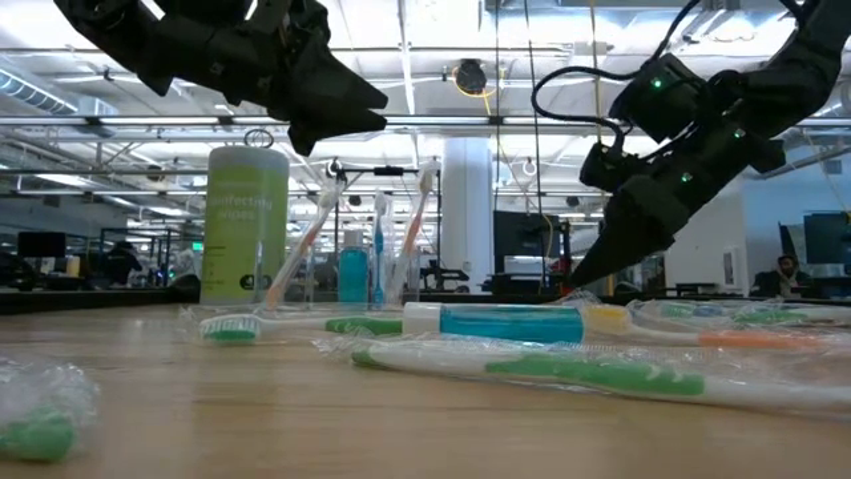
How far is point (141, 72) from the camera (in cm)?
37.1
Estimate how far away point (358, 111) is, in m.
0.409
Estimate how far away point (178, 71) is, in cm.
37.9
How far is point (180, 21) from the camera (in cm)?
36.7
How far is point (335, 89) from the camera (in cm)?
35.6
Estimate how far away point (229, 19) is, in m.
0.400
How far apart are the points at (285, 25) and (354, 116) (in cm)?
10.3
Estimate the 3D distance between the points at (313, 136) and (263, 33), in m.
0.127
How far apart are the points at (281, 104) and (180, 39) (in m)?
0.092
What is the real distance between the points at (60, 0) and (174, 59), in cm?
10.3
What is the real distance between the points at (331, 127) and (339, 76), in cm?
5.6
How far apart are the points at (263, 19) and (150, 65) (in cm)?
14.7
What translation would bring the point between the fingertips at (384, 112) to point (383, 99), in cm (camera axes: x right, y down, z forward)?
0.1, -0.5, -2.0
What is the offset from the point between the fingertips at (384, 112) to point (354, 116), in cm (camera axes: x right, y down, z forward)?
-3.0, -0.2, 1.8
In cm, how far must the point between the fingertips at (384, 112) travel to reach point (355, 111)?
3.6
